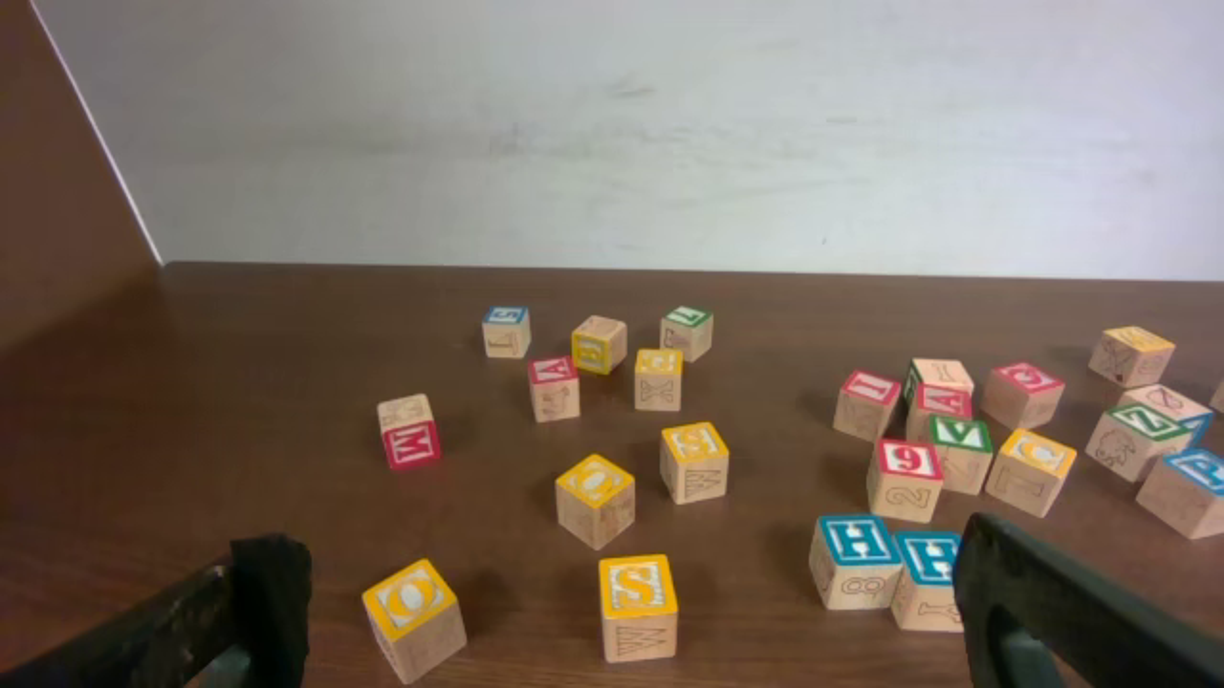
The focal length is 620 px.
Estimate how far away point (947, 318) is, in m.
0.53
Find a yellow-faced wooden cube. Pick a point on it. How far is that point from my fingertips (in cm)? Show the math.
Where the fingertips would meet: at (606, 564), depth ≈ 9.5 cm
Yellow-faced wooden cube: at (639, 601), depth ≈ 25.7 cm
Ahead = object depth - fingertip depth = 25.7 - 9.5 = 16.2 cm
Right of the fingertips ≈ 1.2 cm
Down from the fingertips ≈ 7.3 cm
Straight-line distance = sqrt(ahead^2 + right^2 + down^2) = sqrt(16.2^2 + 1.2^2 + 7.3^2) = 17.8 cm
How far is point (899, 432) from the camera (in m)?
0.40
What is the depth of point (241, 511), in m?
0.35
